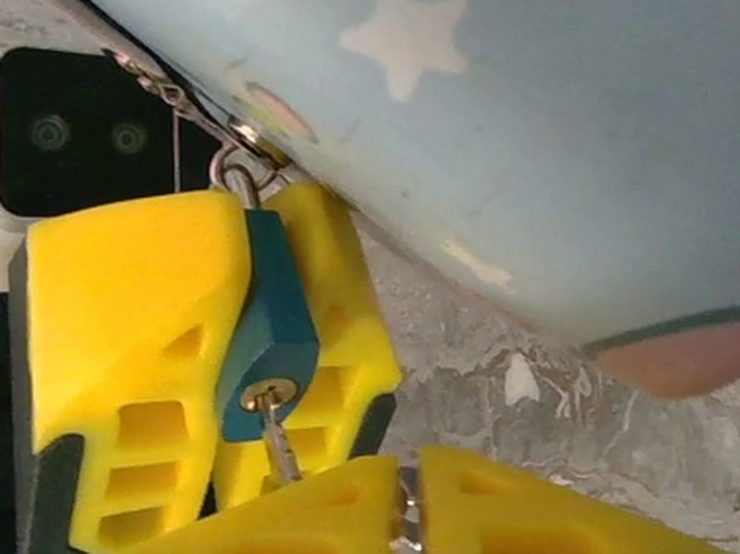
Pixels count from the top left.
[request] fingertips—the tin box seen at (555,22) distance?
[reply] Something like 6.9 centimeters.
